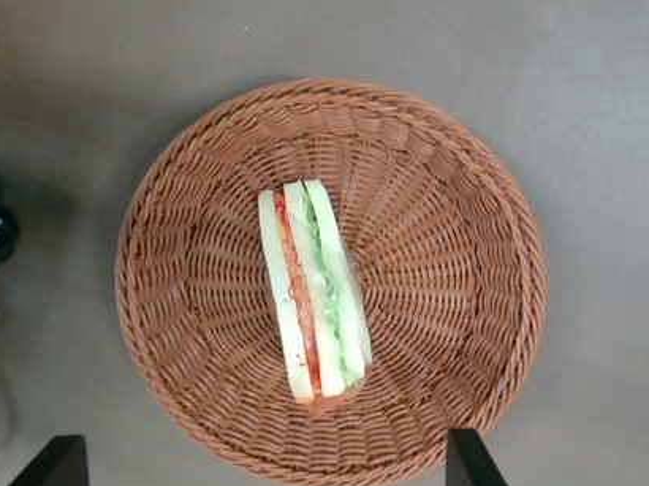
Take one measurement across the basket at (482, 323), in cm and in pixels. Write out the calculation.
Physical span ~ 28.8 cm
Edges: (164, 407), (496, 158)
Apparent span = sqrt((496 - 164)**2 + (407 - 158)**2) = 415 px
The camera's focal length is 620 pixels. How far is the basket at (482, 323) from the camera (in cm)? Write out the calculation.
Depth = focal length * physical span / apparent span = 620 * 28.8 / 415 = 43.0 cm
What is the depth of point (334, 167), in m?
0.435
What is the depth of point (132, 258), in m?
0.414
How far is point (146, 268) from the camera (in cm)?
42.9
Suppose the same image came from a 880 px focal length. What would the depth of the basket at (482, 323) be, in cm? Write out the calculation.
Depth = focal length * physical span / apparent span = 880 * 28.8 / 415 = 61.1 cm
